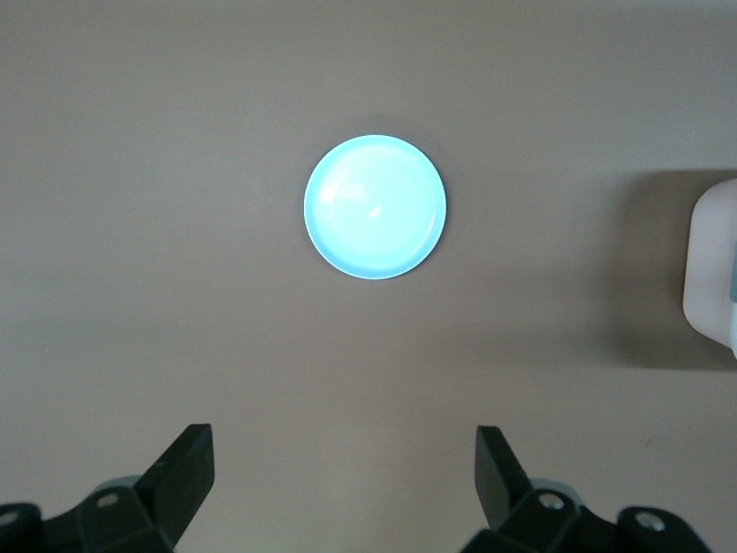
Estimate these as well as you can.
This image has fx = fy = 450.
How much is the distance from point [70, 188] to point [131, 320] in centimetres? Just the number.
20.8

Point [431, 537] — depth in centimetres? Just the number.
65.2

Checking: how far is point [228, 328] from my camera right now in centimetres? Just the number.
64.0

